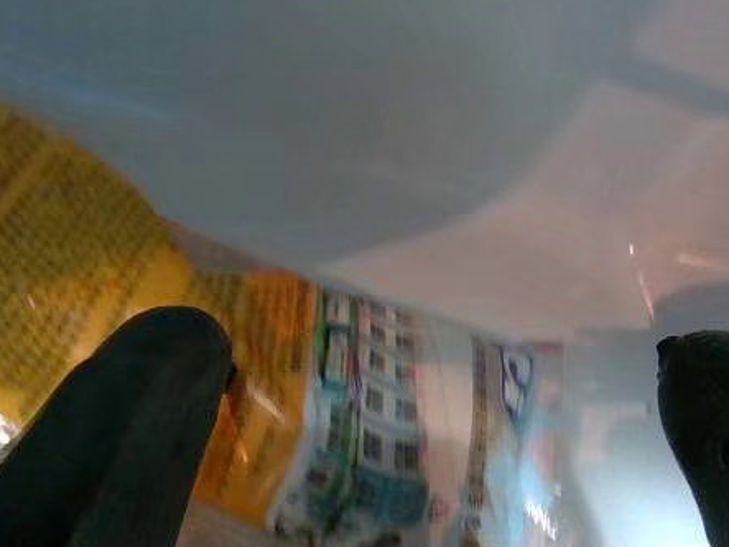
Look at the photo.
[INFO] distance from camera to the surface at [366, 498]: 0.109 m
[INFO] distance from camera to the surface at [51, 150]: 0.117 m
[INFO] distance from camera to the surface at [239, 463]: 0.104 m
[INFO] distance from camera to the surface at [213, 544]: 0.099 m
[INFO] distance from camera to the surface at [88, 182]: 0.118 m
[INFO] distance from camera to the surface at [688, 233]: 0.179 m
